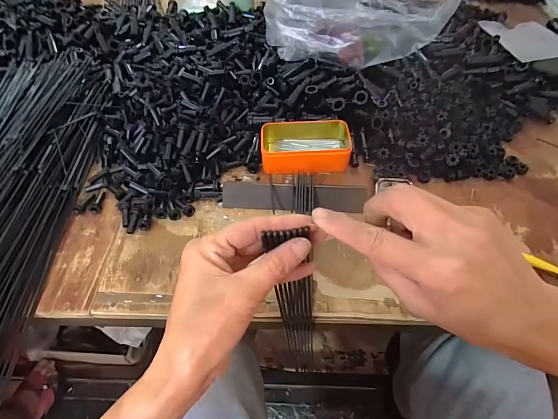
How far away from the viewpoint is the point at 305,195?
0.495 metres

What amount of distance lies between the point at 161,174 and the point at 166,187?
0.83 inches

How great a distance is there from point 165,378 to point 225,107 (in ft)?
1.581

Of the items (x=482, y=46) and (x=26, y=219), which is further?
(x=482, y=46)

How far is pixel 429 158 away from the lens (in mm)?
535

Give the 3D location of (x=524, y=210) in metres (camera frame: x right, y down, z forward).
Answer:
(0.365, 0.001, 0.500)

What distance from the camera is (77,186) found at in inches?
20.79

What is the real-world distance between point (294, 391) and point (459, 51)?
3.179 feet

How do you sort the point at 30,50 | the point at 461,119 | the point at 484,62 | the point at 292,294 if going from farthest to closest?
the point at 30,50 → the point at 484,62 → the point at 461,119 → the point at 292,294

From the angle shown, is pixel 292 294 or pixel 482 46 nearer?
pixel 292 294

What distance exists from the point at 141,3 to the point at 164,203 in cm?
66.2

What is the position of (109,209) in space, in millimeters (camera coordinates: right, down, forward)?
(-259, 0, 515)

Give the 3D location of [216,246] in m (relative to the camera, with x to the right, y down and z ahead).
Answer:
(-0.043, 0.025, 0.232)

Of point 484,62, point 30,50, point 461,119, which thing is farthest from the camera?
point 30,50

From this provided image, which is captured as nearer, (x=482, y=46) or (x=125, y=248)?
(x=125, y=248)

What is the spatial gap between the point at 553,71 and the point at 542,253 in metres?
0.400

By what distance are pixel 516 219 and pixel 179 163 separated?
1.695ft

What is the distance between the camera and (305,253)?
24.2 centimetres

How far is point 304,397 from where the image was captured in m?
1.003

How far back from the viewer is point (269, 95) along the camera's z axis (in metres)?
0.610

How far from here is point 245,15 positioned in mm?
776

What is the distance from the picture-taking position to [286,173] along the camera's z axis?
1.823ft

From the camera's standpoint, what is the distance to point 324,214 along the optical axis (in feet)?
0.770
